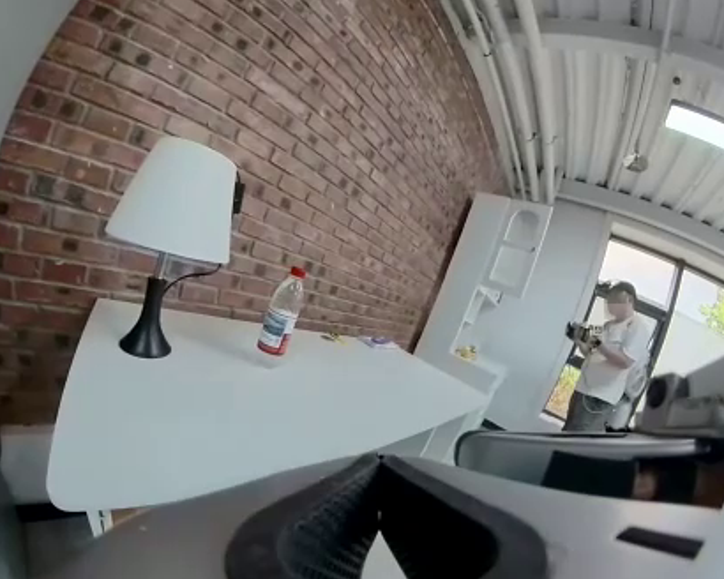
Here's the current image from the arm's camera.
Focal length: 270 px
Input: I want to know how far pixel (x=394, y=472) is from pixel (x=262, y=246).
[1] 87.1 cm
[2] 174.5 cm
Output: [1]
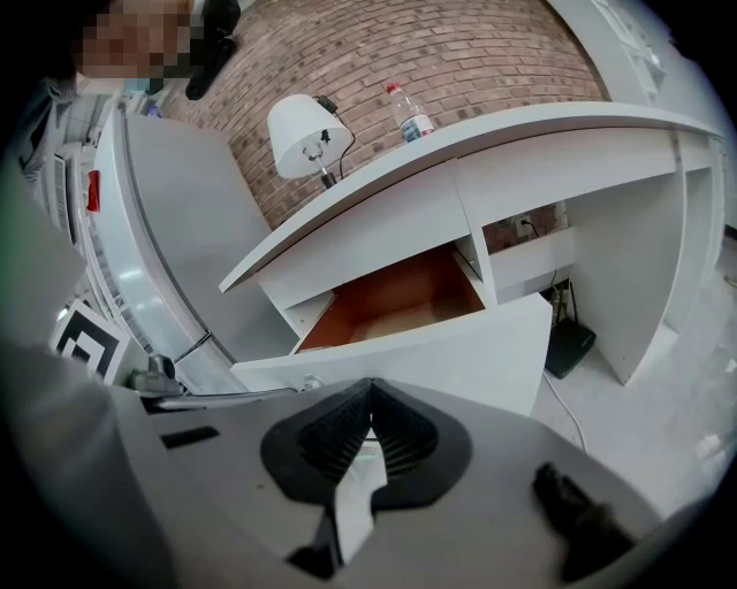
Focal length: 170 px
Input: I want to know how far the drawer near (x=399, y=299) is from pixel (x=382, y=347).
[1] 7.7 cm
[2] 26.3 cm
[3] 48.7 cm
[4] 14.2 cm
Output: [2]
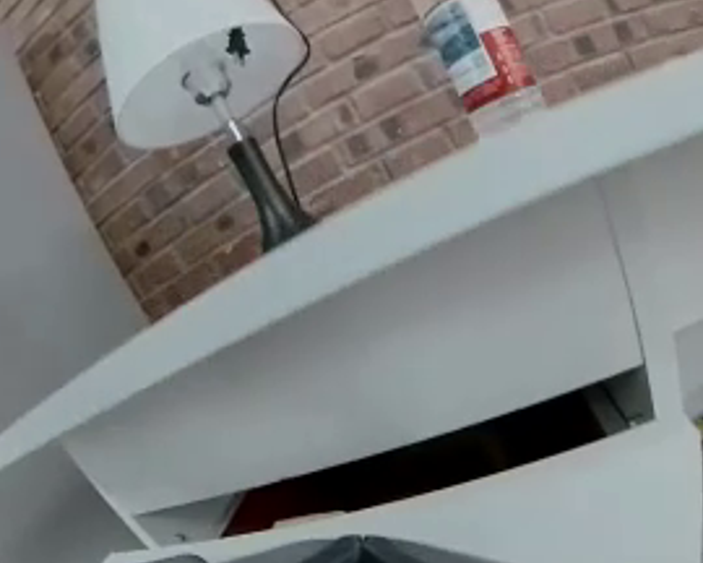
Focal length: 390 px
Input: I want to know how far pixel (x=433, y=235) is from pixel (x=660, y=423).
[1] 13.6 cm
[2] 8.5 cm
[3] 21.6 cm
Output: [1]
